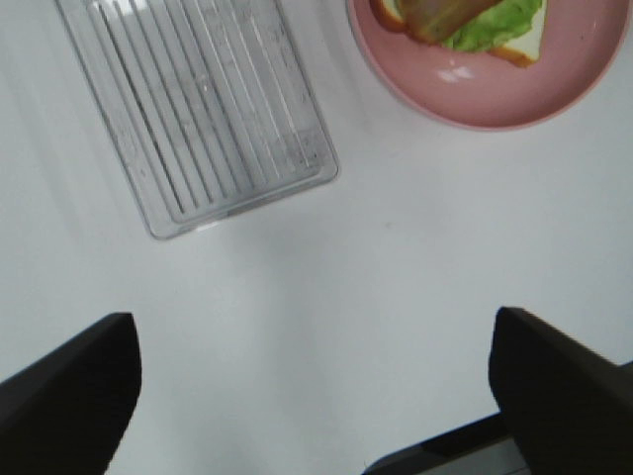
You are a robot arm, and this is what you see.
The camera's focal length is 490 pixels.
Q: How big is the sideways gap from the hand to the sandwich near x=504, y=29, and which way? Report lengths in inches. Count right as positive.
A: 5.4
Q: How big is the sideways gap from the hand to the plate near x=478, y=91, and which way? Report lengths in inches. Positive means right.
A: 5.0
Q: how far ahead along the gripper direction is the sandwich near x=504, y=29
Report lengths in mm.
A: 268
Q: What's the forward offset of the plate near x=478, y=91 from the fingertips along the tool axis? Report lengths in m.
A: 0.279
